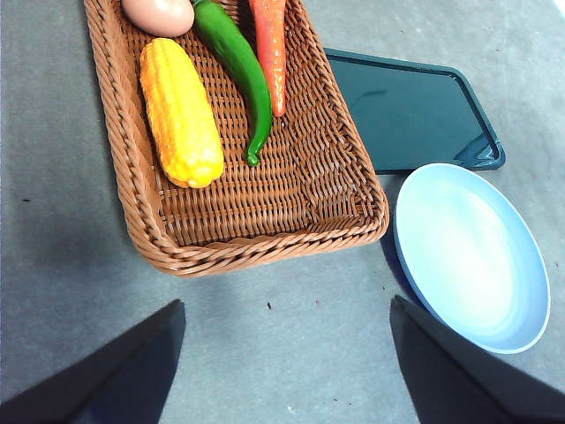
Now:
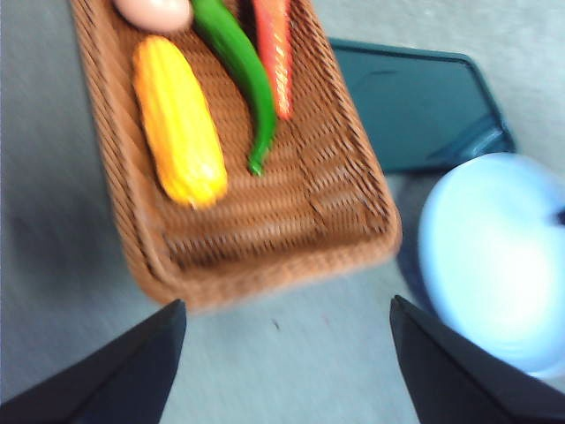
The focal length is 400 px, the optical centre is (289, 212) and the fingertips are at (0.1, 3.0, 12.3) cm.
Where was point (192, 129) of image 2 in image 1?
[194, 116]
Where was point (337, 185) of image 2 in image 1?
[328, 175]
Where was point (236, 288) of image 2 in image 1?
[233, 262]
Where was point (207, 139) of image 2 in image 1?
[207, 126]
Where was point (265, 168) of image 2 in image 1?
[261, 160]
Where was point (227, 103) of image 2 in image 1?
[227, 102]
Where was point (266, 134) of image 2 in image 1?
[263, 130]
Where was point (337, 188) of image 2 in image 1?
[328, 178]
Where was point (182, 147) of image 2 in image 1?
[183, 133]
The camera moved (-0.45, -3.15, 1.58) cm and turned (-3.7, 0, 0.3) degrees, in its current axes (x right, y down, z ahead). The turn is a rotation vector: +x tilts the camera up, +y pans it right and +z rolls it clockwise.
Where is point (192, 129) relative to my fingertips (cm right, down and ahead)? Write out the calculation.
In image 1: (194, 116)
Lens distortion: small
Corrected for the turn = (194, 116) rotated by (3.7, 0, -0.3) degrees = (192, 89)
Disparity in y = 89 - 129 = -40 px
Pixels from centre = 89 - 212 = -123 px
Depth = (focal length * move down - pixels from centre * move ahead) / disparity = (400 * (-3.15) - (-123) * 1.58) / (-40) = (-1260 - (-194.34)) / (-40) = -1065.66 / (-40) = 26.6 cm
Right of the camera = (x - centre x) * depth / focal length = (192 - 289) * 26.6 / 400 = -6.5 cm
Down from the camera = (y - centre y) * depth / focal length = (129 - 212) * 26.6 / 400 = -5.5 cm
From the fingertips = (right, down, depth) - fingertips = (-6.5, -5.5, 26.6) - (0.1, 3.0, 12.3) = (-6.6, -8.5, 14.3) cm
Is that point where the fingertips would close? no
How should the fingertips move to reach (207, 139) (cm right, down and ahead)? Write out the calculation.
In image 1: (207, 126)
Lens distortion: small
Corrected for the turn = (207, 126) rotated by (3.7, 0, -0.3) degrees = (205, 99)
Disparity in y = 99 - 139 = -40 px
Pixels from centre = 99 - 212 = -113 px
Depth = (focal length * move down - pixels from centre * move ahead) / disparity = (400 * (-3.15) - (-113) * 1.58) / (-40) = (-1260 - (-178.54)) / (-40) = -1081.46 / (-40) = 27.0 cm
Right of the camera = (x - centre x) * depth / focal length = (207 - 289) * 27.0 / 400 = -5.5 cm
Down from the camera = (y - centre y) * depth / focal length = (139 - 212) * 27.0 / 400 = -4.9 cm
From the fingertips = (right, down, depth) - fingertips = (-5.5, -4.9, 27.0) - (0.1, 3.0, 12.3) = (-5.6, -7.9, 14.7) cm
Is that point where the fingertips would close? no
